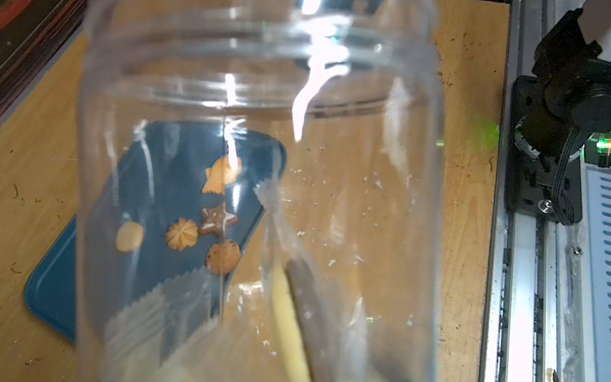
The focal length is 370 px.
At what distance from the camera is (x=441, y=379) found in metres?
0.383

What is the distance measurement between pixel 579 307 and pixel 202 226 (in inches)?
16.67

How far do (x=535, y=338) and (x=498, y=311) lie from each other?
3.5 cm

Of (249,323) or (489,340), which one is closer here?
(249,323)

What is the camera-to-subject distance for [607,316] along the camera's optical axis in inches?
16.07

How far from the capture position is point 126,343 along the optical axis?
55 millimetres

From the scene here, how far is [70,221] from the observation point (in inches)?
17.02

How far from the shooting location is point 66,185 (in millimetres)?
462

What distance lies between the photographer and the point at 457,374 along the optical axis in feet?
1.267

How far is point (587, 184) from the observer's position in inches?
18.70

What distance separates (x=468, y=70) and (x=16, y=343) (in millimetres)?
668

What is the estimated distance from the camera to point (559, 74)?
39.4cm

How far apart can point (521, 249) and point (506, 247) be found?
0.043 ft

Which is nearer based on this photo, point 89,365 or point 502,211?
point 89,365

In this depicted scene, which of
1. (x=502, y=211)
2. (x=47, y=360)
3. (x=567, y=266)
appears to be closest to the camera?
(x=47, y=360)

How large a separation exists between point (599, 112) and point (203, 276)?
440mm

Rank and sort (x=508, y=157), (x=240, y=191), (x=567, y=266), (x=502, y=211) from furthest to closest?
1. (x=508, y=157)
2. (x=502, y=211)
3. (x=567, y=266)
4. (x=240, y=191)

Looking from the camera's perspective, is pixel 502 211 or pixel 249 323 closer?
pixel 249 323

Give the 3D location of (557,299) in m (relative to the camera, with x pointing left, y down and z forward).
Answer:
(-0.242, 0.098, 0.416)

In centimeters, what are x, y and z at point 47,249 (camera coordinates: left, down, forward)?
(32.1, 6.9, 42.0)

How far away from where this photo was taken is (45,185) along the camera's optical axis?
1.514 feet

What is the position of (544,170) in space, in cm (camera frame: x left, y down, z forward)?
(-26.3, -2.4, 46.6)

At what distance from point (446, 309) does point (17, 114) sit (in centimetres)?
64.3
